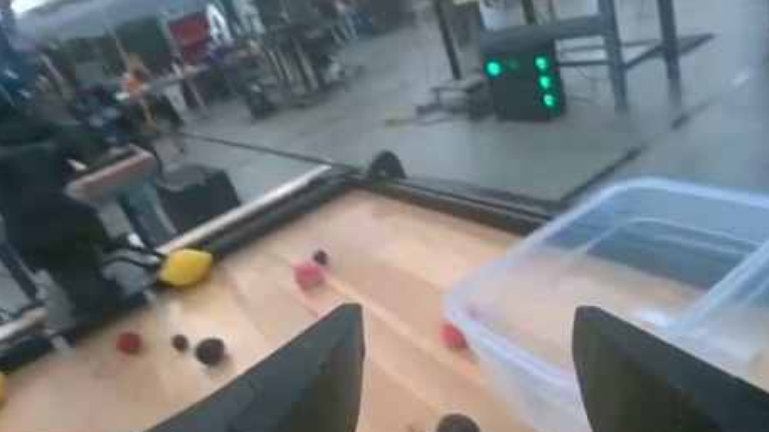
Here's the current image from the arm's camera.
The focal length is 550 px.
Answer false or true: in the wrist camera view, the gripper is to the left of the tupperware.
True.
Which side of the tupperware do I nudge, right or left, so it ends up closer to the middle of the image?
Right.
